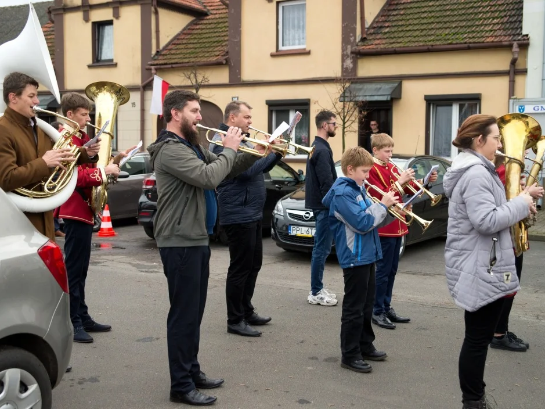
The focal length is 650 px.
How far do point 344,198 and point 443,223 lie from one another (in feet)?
21.9

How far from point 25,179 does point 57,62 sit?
20.3 m

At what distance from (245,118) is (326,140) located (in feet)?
4.97

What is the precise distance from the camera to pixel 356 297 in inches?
194

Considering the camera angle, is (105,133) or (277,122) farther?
(277,122)

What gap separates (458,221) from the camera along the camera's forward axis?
3942 millimetres

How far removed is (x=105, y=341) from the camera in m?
5.64

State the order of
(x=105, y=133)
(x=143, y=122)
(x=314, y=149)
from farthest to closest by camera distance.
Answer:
(x=143, y=122) > (x=314, y=149) > (x=105, y=133)

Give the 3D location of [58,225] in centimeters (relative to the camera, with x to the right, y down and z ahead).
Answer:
(-385, 38, 1175)

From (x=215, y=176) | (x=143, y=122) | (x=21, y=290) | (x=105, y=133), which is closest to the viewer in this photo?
(x=21, y=290)

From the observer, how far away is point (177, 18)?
72.3 ft

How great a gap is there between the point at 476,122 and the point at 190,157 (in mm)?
1795

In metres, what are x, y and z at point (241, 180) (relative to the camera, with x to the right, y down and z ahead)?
(-0.28, -0.22, 5.93)

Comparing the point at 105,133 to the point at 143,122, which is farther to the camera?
the point at 143,122

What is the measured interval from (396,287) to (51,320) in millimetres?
5138

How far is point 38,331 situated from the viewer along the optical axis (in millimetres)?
3486

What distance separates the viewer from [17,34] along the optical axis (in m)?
28.8

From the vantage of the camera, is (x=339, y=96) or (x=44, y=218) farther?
(x=339, y=96)

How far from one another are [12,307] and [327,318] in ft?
12.1

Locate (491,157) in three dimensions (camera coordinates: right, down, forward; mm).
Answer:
(1368, -295, 4066)

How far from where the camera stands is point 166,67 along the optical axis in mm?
20604

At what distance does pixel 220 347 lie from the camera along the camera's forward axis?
18.2 ft

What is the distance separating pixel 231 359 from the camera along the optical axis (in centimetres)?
523
